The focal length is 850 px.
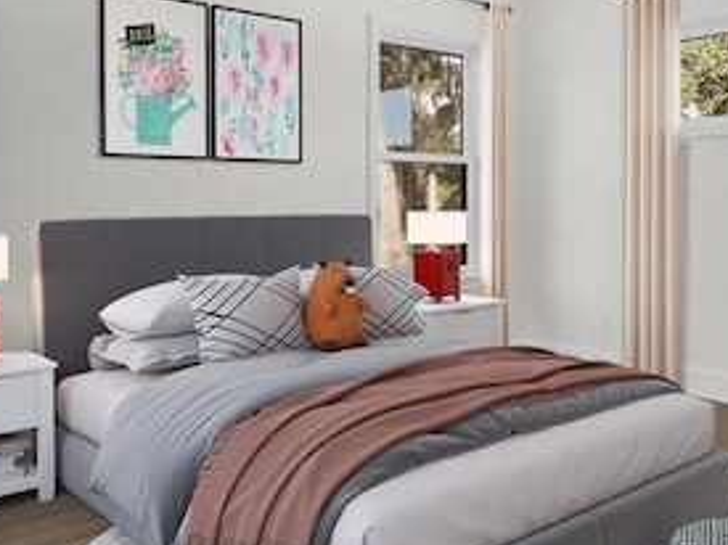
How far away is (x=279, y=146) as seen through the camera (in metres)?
4.54

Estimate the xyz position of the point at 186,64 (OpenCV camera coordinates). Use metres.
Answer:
(-0.86, -1.03, 4.17)

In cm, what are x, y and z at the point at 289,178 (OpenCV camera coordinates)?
(-39, -52, 461)

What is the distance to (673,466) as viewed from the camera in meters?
2.85

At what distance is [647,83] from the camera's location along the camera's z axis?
492 cm

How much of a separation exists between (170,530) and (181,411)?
1.24ft

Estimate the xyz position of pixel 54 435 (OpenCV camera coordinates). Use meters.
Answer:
(-1.21, 0.63, 3.49)

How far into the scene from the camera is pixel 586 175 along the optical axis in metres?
5.45

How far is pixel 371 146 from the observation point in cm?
493

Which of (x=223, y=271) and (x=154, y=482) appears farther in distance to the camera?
(x=223, y=271)

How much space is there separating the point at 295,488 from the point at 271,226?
2.34m

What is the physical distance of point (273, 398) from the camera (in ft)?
9.13

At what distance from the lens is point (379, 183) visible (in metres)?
5.14

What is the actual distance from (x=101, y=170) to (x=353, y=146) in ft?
4.82

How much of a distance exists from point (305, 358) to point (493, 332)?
6.39ft

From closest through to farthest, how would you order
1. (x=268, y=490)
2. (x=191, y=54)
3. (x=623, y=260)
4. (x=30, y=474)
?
(x=268, y=490), (x=30, y=474), (x=191, y=54), (x=623, y=260)

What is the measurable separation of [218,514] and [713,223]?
357 cm

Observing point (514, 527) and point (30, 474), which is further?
point (30, 474)

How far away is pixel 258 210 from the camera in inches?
178

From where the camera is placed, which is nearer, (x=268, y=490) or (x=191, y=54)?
(x=268, y=490)

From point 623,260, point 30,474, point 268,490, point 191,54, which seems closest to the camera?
point 268,490

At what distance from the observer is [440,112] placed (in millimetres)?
5499

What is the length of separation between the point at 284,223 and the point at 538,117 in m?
2.19
